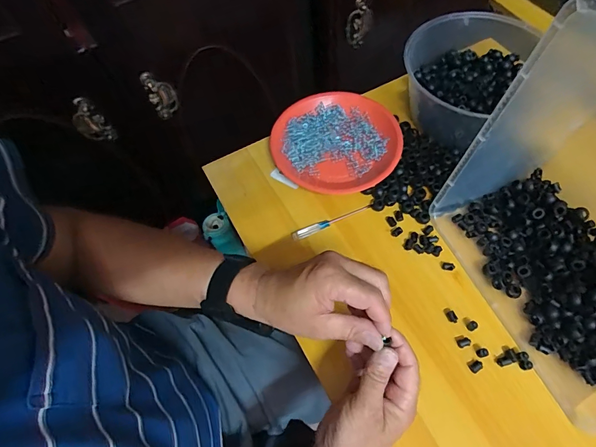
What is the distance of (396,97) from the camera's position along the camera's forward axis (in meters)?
0.620

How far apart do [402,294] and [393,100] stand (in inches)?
13.89

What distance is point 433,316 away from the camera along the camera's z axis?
432mm

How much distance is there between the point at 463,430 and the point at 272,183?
401 mm

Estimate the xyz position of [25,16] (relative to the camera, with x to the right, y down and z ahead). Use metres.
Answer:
(-0.320, -0.245, 0.456)

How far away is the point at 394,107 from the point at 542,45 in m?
0.345

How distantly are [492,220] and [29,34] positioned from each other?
0.631 m

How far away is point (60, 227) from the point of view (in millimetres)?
365

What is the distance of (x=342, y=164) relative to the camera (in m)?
0.549

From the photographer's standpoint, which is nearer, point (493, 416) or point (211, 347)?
point (493, 416)

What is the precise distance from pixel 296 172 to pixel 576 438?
1.514 ft

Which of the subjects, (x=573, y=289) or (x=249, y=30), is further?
(x=249, y=30)

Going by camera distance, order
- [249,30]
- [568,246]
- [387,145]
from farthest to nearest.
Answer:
[249,30] > [387,145] > [568,246]

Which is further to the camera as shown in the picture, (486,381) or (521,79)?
(486,381)

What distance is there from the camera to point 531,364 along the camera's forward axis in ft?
1.271

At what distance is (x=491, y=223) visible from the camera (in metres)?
0.473

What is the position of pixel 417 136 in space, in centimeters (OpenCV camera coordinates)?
(18.8, -13.7, 55.6)

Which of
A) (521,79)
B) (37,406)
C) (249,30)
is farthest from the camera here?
(249,30)

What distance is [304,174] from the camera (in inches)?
21.53

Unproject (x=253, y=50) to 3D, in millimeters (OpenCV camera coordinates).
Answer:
(-82, -321, 682)

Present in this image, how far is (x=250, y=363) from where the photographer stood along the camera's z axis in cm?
50.1

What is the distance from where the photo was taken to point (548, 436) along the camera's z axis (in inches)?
14.22

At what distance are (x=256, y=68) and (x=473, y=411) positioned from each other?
674 millimetres
